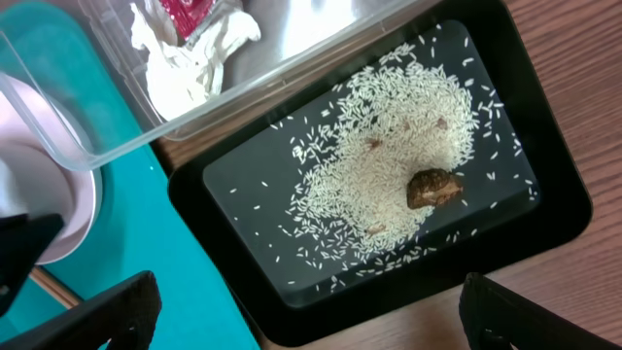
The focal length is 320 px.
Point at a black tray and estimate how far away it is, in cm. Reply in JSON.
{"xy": [298, 314], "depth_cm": 30.8}
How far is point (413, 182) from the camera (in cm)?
24.6
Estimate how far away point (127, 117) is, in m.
0.28
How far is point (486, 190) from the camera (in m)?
0.26
